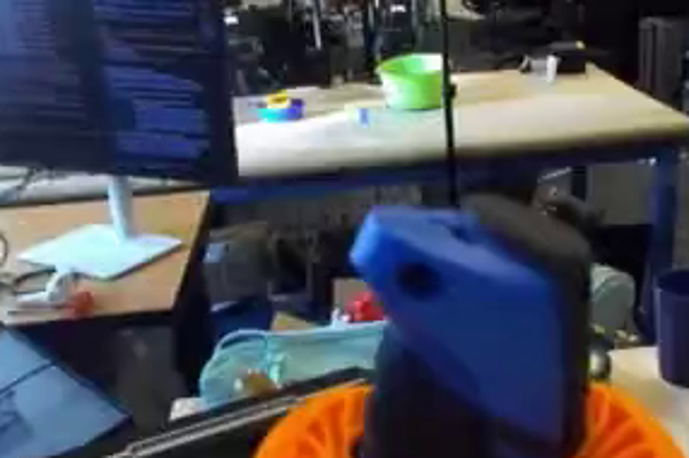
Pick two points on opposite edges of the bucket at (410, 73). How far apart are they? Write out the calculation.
Real size ≈ 15.9 cm
Opposite edges: (381, 81), (442, 81)
Size in the image = 442 − 381 = 61 px
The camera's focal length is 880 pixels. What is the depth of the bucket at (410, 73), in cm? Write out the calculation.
Depth = focal length × real size / size in the image = 880 × 15.9 / 61 = 229.4 cm
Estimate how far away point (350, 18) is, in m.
3.761
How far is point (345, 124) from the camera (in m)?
2.190
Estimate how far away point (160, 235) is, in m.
1.544
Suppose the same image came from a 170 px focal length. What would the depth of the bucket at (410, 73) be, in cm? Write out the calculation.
Depth = focal length × real size / size in the image = 170 × 15.9 / 61 = 44.3 cm
